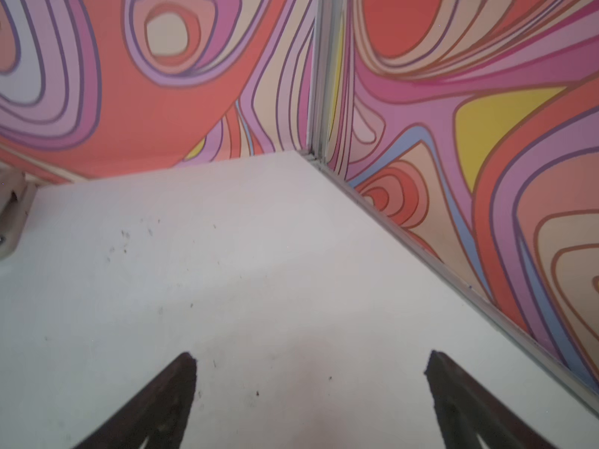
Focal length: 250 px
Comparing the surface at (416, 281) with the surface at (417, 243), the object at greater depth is the surface at (417, 243).
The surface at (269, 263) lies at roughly 11 inches from the camera.
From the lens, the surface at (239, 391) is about 7 inches away.
